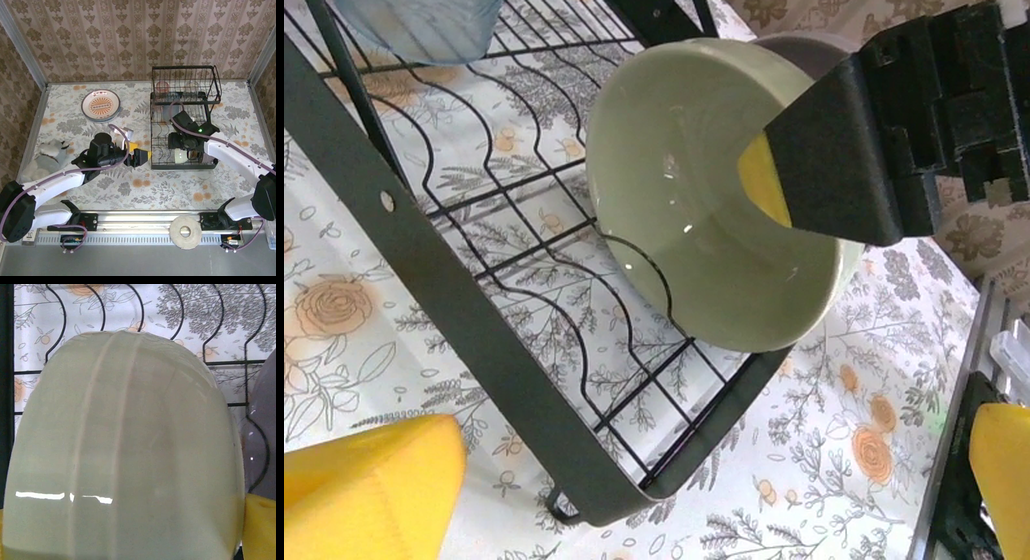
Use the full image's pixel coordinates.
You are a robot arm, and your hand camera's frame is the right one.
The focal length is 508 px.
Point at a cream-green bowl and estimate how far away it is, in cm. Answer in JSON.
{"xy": [674, 171], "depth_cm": 28.2}
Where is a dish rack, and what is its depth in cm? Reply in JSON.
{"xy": [453, 307], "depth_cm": 18.9}
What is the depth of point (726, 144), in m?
0.26
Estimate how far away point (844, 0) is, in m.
0.63
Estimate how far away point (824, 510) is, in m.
0.31
